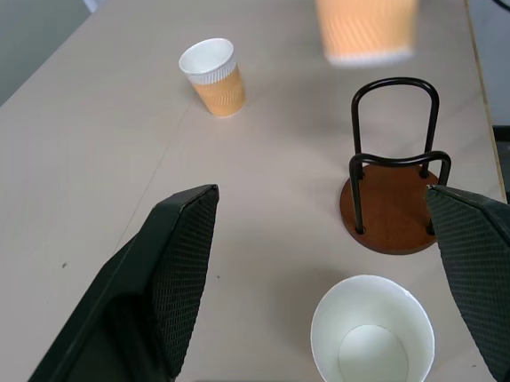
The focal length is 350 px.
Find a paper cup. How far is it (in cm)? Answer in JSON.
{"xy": [371, 335], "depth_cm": 27.5}
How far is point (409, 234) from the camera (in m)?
0.322
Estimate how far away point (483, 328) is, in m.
0.075
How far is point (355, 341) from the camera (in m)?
0.276
